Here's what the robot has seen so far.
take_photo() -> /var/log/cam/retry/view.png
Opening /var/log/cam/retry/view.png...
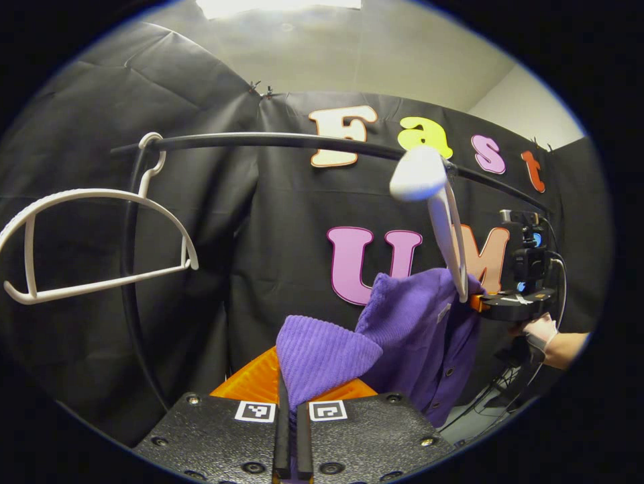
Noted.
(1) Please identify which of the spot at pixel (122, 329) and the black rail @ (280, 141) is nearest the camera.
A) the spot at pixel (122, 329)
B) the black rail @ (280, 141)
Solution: B) the black rail @ (280, 141)
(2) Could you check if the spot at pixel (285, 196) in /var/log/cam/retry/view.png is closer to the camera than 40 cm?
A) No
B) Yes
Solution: A) No
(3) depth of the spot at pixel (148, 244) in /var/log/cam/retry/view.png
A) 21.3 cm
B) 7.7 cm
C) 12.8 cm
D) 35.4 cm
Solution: D) 35.4 cm
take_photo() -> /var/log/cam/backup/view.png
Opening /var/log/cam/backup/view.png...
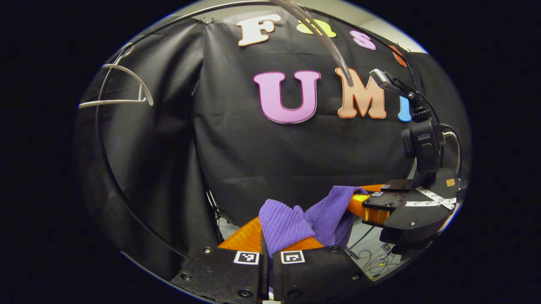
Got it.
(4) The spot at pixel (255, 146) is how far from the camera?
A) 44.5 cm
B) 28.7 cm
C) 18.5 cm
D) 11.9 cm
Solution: A) 44.5 cm
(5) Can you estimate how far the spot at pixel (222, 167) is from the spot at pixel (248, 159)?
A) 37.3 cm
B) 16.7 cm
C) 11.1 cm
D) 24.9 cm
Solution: C) 11.1 cm
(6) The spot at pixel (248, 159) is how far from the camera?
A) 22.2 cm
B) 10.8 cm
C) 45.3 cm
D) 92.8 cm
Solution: C) 45.3 cm
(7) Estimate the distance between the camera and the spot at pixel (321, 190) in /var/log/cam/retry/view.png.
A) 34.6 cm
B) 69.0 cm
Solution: B) 69.0 cm
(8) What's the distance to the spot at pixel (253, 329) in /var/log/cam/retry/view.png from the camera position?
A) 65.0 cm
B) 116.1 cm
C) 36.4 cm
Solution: A) 65.0 cm
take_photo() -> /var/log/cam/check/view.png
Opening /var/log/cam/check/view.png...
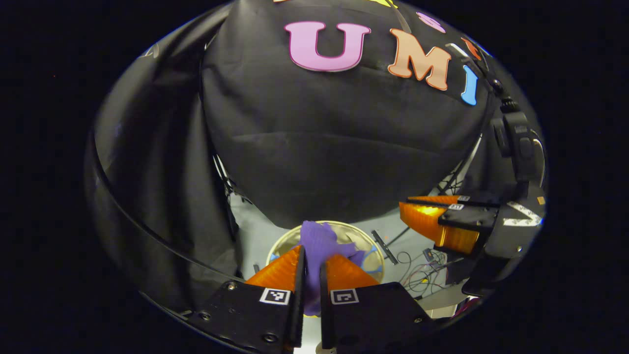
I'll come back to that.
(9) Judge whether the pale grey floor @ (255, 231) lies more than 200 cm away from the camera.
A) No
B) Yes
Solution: A) No
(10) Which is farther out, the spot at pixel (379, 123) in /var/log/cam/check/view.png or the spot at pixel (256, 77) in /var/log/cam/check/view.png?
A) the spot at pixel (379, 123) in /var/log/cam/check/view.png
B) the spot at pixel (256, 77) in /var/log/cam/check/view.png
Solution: A) the spot at pixel (379, 123) in /var/log/cam/check/view.png
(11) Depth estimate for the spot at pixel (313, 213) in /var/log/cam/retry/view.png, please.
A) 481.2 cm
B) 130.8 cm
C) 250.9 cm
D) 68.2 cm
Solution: D) 68.2 cm
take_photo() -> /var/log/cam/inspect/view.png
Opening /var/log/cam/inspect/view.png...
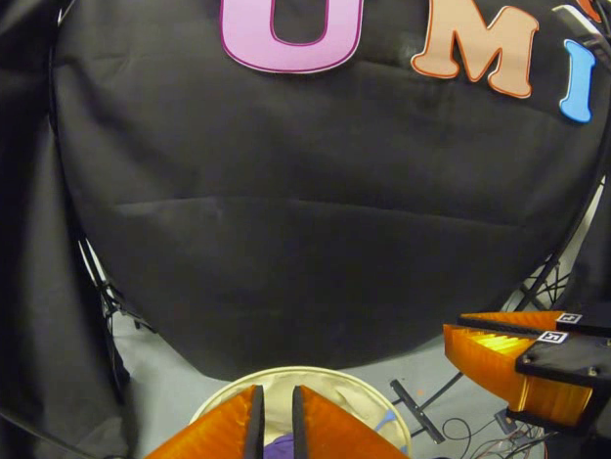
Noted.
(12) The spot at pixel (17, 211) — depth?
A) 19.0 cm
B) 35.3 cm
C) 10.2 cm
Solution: B) 35.3 cm
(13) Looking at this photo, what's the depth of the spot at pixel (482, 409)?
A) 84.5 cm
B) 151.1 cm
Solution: A) 84.5 cm
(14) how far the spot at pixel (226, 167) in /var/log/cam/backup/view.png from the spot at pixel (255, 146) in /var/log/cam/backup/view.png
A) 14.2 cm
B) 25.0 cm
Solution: A) 14.2 cm
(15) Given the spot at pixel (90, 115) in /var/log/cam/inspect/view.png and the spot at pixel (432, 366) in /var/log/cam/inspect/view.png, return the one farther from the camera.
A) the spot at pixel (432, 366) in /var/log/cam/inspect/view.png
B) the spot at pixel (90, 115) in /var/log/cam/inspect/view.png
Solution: A) the spot at pixel (432, 366) in /var/log/cam/inspect/view.png
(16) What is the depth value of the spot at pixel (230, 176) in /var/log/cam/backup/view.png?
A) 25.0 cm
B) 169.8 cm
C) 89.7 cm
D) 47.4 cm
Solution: D) 47.4 cm
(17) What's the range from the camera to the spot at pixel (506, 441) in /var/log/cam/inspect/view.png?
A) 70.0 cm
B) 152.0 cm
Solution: A) 70.0 cm
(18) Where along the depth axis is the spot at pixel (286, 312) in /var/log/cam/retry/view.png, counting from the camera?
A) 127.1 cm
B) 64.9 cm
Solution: B) 64.9 cm
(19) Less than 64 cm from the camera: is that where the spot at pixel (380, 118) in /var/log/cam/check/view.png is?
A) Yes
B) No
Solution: A) Yes
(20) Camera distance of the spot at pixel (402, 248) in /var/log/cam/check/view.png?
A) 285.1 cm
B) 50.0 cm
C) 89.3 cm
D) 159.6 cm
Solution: C) 89.3 cm
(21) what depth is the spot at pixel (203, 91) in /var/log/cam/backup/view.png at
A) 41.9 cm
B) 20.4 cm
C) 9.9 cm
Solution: A) 41.9 cm
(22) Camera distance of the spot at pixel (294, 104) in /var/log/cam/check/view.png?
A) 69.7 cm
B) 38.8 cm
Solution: B) 38.8 cm
